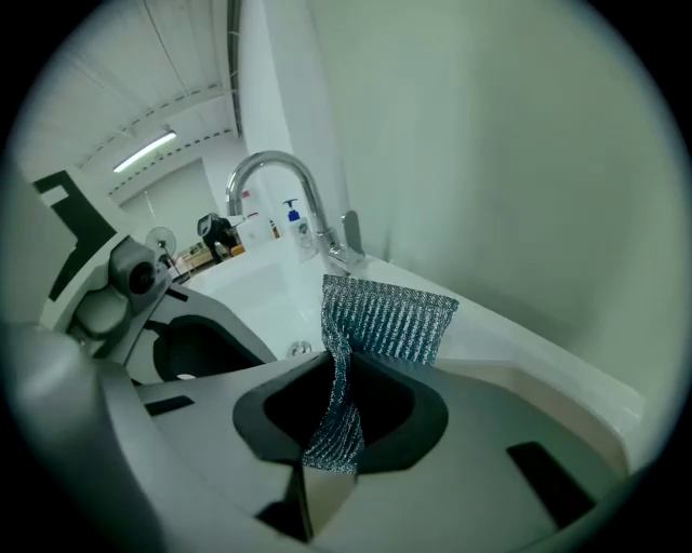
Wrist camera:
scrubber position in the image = <384, 321>
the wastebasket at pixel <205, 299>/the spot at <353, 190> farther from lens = not in this picture
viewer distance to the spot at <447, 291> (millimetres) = 197
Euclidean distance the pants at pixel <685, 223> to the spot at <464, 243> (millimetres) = not visible
